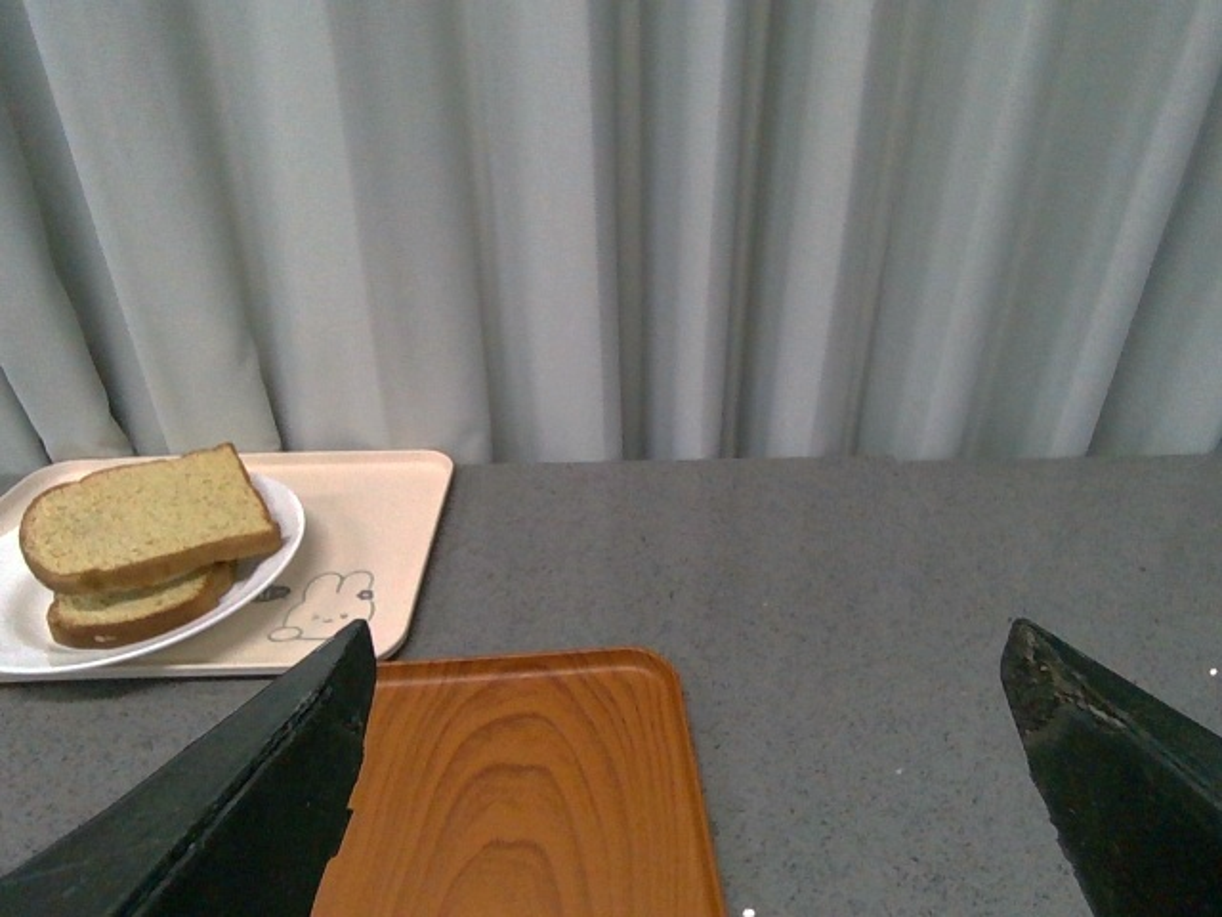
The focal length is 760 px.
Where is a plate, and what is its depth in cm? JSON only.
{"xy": [27, 648], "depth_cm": 50.0}
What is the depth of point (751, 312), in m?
0.686
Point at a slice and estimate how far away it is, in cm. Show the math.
Pixel: (86, 621)
Endpoints: (140, 589), (150, 638)
Size in the image = √((150 - 140)² + (638 - 589)²) = 50 px
Real size ≈ 3.4 cm
Depth = focal length · real size / size in the image = 760 · 3.4 / 50 = 51.7 cm
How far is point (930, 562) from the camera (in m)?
0.579
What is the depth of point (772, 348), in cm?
69.2
